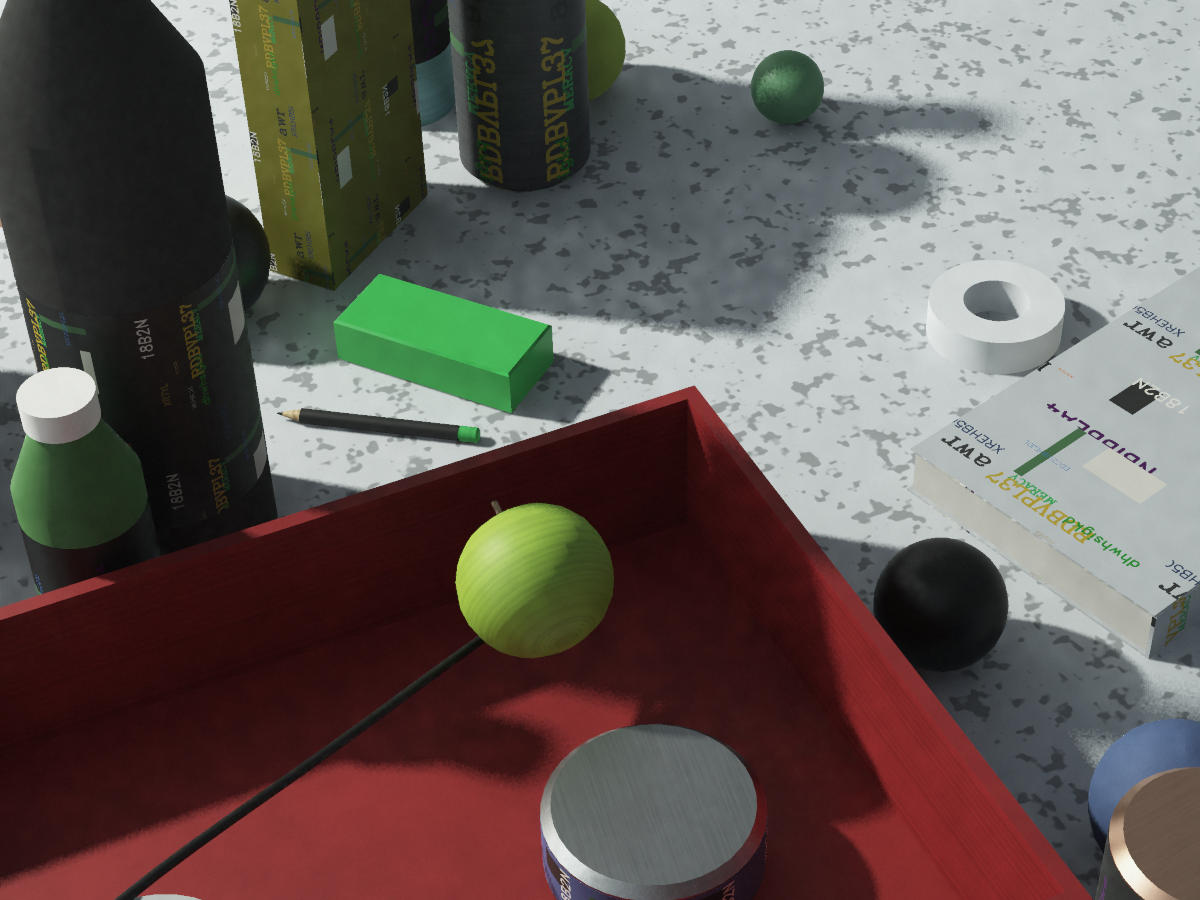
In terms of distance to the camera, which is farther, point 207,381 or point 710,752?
point 207,381

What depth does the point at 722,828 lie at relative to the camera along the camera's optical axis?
2.774ft

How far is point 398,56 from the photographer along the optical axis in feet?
3.753

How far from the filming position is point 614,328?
1.128 meters

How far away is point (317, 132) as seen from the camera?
1.096m

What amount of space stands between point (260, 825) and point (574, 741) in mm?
129

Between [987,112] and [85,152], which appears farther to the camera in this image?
[987,112]

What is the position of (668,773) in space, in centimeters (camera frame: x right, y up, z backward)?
(2.6, -12.2, -86.6)

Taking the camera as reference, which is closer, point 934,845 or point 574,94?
point 934,845

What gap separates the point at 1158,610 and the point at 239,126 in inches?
23.36

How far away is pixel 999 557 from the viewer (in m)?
1.002

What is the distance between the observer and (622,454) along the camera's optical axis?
975 millimetres

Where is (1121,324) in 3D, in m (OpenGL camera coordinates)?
(0.245, 0.059, -1.080)

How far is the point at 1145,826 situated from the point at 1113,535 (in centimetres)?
25.7

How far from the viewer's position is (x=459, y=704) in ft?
3.089

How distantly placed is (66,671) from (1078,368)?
1.550 feet

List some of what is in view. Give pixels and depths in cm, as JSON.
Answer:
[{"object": "block", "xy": [444, 342], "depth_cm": 108.5}, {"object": "can", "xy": [654, 819], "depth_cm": 84.9}]

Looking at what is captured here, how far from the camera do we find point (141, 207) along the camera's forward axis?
2.842 ft
